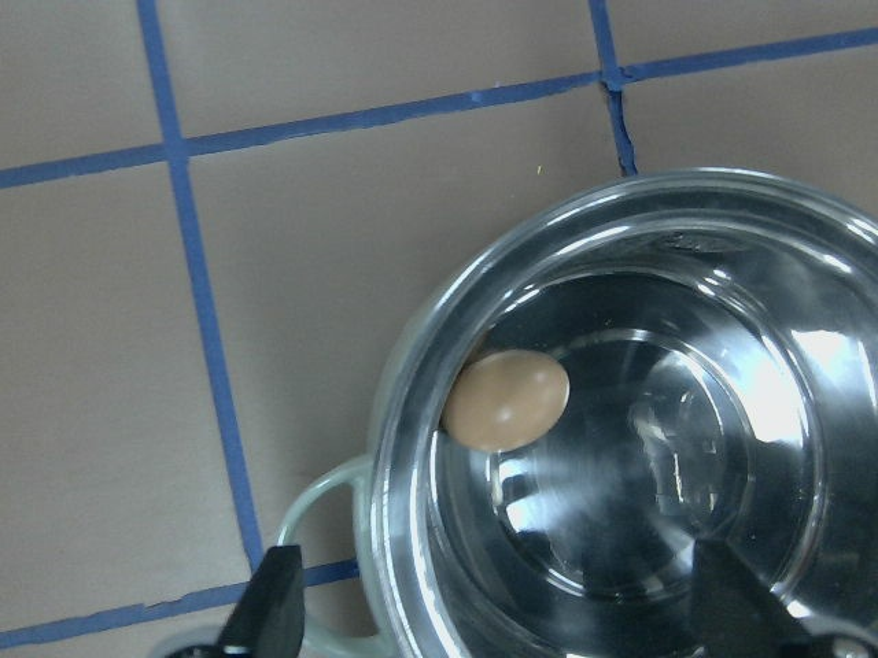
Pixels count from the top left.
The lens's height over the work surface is thirty-five centimetres.
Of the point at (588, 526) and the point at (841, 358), the point at (841, 358) is higher.
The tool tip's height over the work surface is nineteen centimetres.
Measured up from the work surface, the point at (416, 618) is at thirteen centimetres.
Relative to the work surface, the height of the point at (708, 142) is zero centimetres.
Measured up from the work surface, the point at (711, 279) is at six centimetres.
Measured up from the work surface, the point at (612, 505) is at four centimetres.
